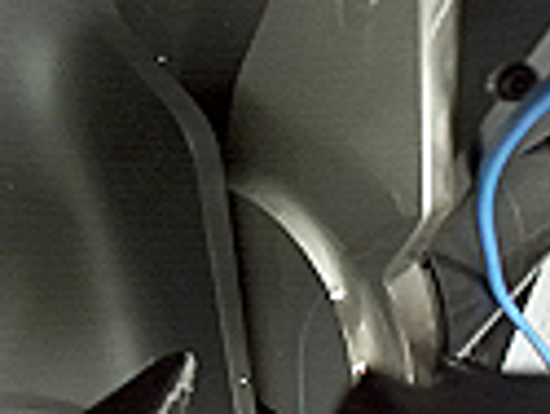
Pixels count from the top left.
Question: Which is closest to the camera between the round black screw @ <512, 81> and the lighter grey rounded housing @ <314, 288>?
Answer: the round black screw

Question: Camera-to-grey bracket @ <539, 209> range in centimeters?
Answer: 17.9 cm

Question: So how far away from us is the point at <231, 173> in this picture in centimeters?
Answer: 14.3 cm

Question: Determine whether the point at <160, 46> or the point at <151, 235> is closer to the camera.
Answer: the point at <151, 235>

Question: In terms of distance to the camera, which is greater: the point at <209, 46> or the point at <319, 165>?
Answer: the point at <209, 46>

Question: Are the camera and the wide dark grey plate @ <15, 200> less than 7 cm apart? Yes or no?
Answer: no

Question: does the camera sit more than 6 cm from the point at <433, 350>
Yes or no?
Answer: yes

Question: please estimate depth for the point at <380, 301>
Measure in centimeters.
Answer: 11.6 cm

